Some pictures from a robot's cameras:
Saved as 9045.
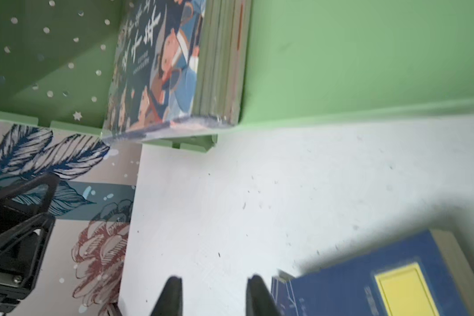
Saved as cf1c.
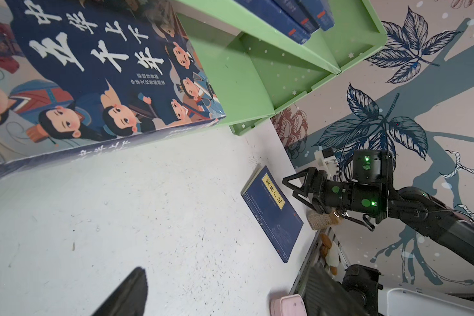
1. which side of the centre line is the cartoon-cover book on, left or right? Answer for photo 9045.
left
